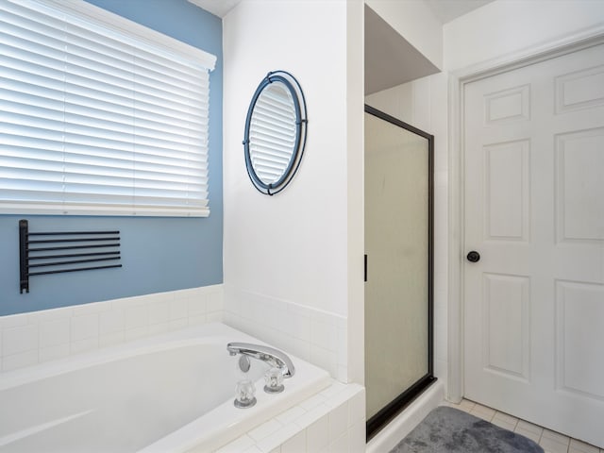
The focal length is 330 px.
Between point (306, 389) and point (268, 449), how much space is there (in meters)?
0.29

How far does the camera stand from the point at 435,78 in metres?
2.16

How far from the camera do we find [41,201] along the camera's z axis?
1.40 metres

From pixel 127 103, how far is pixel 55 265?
85 centimetres

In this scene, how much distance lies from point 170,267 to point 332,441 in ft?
3.92

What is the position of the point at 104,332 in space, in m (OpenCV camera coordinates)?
(-0.96, 0.52, 1.58)

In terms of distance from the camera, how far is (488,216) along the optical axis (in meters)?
2.00

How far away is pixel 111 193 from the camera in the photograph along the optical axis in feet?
5.26

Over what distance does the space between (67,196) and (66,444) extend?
1.01m

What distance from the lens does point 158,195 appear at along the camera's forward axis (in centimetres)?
176

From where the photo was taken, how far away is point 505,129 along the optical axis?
6.36 ft

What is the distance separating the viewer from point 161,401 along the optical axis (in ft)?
4.88

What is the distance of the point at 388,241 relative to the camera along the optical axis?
1.72m

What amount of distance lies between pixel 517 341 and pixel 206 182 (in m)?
2.06

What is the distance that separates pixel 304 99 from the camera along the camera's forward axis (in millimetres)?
1497

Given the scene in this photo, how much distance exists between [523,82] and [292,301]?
5.93 ft

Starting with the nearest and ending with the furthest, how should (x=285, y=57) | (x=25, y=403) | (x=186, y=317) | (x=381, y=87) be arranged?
(x=25, y=403)
(x=285, y=57)
(x=186, y=317)
(x=381, y=87)

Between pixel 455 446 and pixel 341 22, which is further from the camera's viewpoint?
pixel 455 446

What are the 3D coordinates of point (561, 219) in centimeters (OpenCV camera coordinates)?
(139, -4, 175)

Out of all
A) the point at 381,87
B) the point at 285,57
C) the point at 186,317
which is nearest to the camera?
the point at 285,57

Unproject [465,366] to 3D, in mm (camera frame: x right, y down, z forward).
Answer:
(1057, 905, 2102)

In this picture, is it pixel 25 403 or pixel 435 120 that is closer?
pixel 25 403
